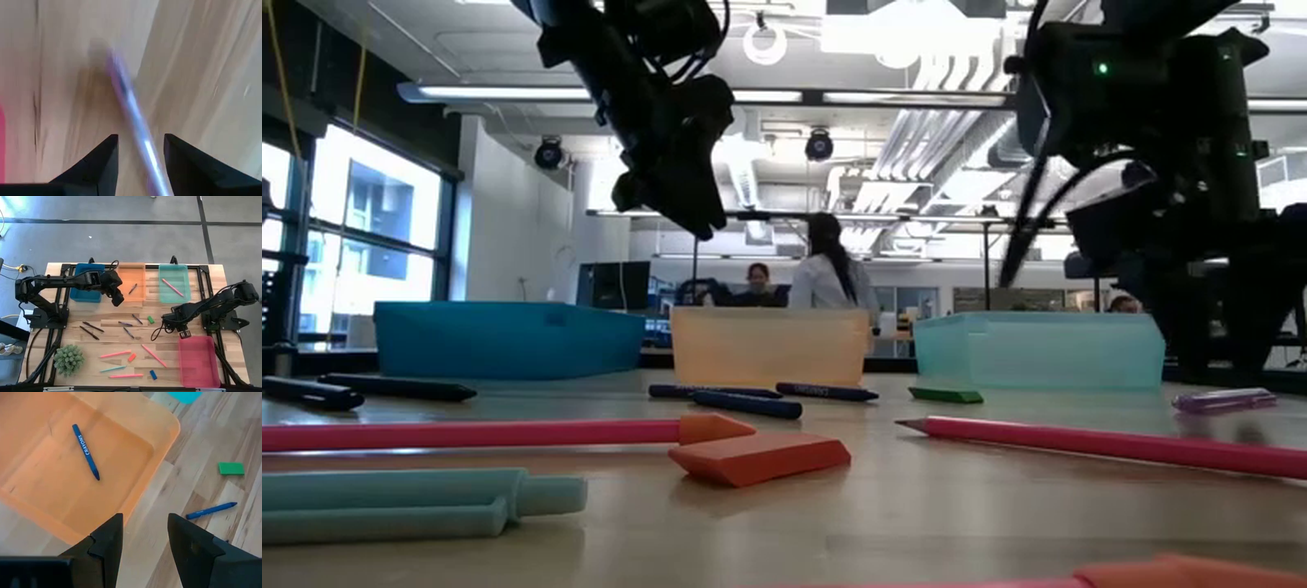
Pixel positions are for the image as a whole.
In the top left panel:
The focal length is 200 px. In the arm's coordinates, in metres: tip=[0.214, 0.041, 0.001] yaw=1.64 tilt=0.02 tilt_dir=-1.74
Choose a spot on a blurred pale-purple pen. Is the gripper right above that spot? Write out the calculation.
Blurred pale-purple pen: at (133, 122)
Going straight down, the gripper lands at: (142, 129)
Error right in the image ≈ -0.006 m
Error up in the image ≈ 0.004 m
Image right, in the arm's axes = (cos(yaw), sin(yaw)) = (cos(1.64), sin(1.64)) = (-0.069, 0.998)
Image up, in the arm's axes = (-sin(yaw), cos(yaw)) = (-0.998, -0.069)
Move = error right × image right + error up × image up = -0.006 × (-0.069, 0.998) + 0.004 × (-0.998, -0.069) = (-0.004, -0.006) m
Target = tip + move = (0.214, 0.041) + (-0.004, -0.006) = (0.210, 0.035) m
Distance to move = √((-0.004)² + (-0.006)²) = 0.007 m
Lined up (within 0.02 m)? 0.007 < 0.02, so yes
